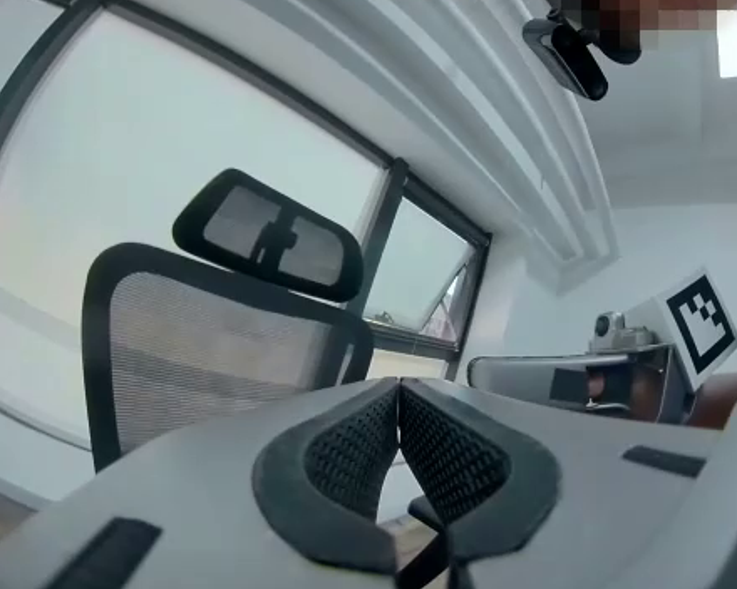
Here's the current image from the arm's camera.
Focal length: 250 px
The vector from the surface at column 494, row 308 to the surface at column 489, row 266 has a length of 0.31 meters.
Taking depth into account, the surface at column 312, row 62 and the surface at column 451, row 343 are 1.71 meters apart.
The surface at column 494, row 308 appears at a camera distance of 1.54 meters.
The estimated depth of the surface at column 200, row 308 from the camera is 0.38 meters.
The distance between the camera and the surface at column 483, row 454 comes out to 0.06 meters.
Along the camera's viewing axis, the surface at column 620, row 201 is 1.62 meters out.
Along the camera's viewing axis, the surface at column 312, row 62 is 0.70 meters out.
